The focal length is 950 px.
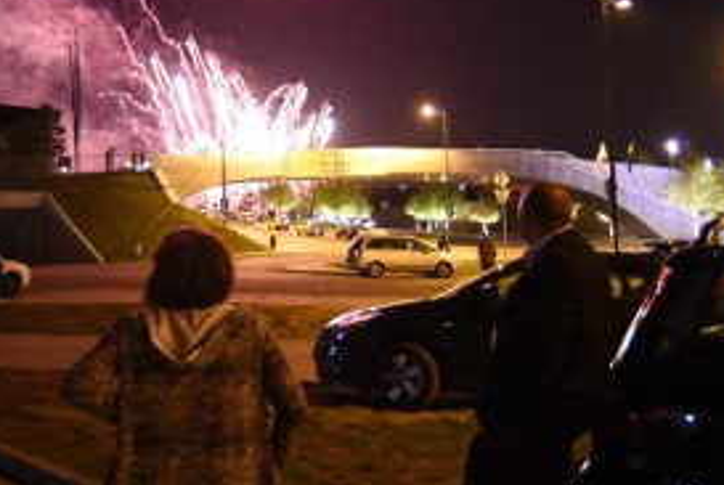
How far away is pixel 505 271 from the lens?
341 inches

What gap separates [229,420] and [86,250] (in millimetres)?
37597

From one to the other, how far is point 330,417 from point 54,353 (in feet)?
18.5

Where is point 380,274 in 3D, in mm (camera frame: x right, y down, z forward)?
(528, 989, 31274)

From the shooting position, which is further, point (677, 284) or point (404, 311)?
point (404, 311)

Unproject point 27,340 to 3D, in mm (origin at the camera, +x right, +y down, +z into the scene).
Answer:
(-4984, 1452, 13910)

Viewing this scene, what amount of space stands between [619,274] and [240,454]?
21.9 ft

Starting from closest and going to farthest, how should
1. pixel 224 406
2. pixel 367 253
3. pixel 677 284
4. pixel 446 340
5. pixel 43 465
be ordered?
1. pixel 224 406
2. pixel 677 284
3. pixel 43 465
4. pixel 446 340
5. pixel 367 253

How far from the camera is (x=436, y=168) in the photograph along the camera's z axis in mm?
78902

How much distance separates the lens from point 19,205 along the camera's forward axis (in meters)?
40.7

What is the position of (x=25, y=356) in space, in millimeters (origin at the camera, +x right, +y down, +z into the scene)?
(-4404, 1479, 12211)

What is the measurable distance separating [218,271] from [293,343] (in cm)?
1108

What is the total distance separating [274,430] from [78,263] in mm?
36529

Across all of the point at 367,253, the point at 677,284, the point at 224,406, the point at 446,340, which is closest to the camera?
the point at 224,406

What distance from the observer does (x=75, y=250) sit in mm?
38983

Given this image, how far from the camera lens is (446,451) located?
7030mm

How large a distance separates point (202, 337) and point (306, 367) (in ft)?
29.7

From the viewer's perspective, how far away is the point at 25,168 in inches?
1838

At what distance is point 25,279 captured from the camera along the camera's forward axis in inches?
895

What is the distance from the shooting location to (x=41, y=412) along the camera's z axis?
8298 millimetres

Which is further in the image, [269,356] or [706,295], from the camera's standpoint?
[706,295]

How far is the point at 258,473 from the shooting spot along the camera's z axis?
271 cm
